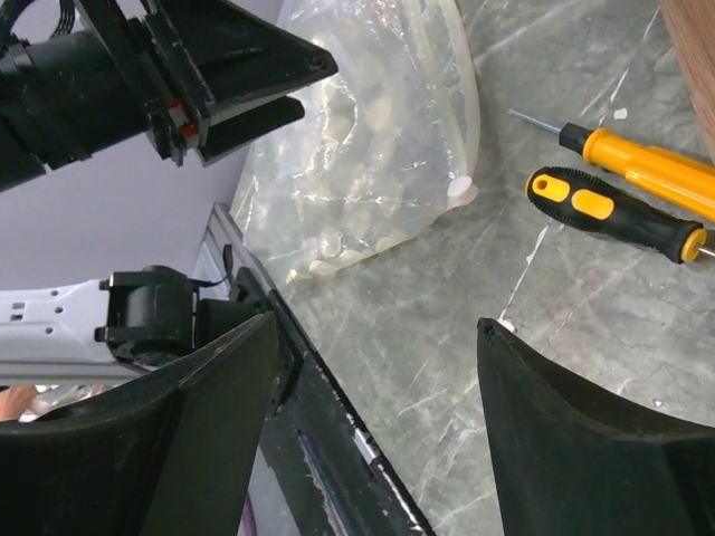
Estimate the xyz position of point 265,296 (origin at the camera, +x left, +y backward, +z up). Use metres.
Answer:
(0.101, -0.545, -0.031)

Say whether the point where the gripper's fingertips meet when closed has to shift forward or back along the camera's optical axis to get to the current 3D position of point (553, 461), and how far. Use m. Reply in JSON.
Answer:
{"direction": "back", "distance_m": 0.074}

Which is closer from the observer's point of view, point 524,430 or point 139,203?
point 524,430

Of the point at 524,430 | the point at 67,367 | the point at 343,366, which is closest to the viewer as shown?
the point at 524,430

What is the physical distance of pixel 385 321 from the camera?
0.361 m

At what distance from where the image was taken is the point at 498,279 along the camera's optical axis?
0.905 feet

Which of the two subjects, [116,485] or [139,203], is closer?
[116,485]

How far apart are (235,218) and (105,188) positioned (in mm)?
182

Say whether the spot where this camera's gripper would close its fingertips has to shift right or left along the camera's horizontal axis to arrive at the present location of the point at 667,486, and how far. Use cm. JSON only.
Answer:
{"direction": "right", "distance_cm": 2.7}

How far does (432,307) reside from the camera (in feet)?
1.050

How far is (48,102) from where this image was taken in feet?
0.776

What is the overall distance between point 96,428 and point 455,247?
26.5cm

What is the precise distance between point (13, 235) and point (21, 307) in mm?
299

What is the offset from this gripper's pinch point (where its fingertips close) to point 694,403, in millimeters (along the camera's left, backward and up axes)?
(-129, -33, -36)

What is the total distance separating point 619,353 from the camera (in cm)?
21.0

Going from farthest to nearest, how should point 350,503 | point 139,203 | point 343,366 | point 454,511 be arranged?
point 139,203 → point 343,366 → point 350,503 → point 454,511

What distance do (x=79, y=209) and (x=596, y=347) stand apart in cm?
68.5

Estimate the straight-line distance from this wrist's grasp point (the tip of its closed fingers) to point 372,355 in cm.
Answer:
22.3

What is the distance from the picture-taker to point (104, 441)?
2.55 inches

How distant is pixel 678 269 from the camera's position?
0.194 meters

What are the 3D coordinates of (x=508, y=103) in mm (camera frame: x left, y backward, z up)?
(-93, -289, 101)

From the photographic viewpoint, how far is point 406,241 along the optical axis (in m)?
0.355

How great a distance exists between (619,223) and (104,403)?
0.198 metres

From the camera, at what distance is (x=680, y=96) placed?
0.666 feet

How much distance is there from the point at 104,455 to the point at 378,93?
0.394 meters

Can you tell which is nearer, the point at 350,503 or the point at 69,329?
the point at 350,503

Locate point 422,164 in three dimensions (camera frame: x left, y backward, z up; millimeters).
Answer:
(-48, -348, 75)
